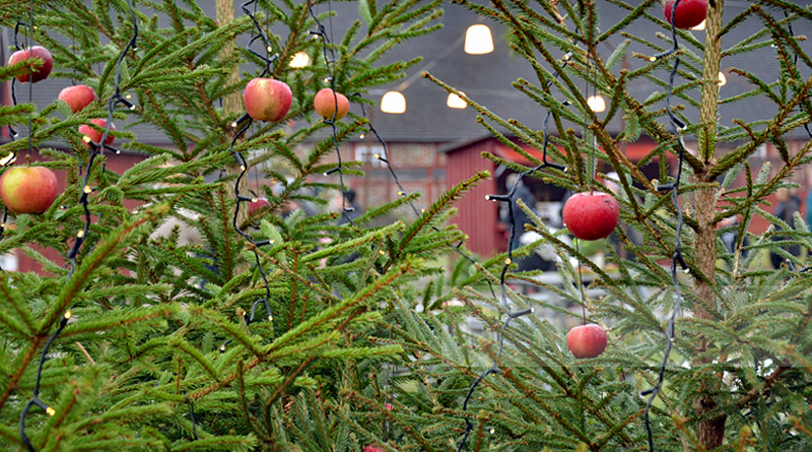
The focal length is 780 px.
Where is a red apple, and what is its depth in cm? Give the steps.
Pixel: (591, 215)
Endpoints: (561, 215), (619, 214)
Size in pixels = √((619 − 561)² + (215 − 214)²) = 58 px
Physical size ≈ 7.6 cm
Depth = focal length × physical size ÷ size in pixels = 780 × 7.6 ÷ 58 = 102.2 cm
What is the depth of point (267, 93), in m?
1.129
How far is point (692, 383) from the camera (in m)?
1.053
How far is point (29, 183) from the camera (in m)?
1.030
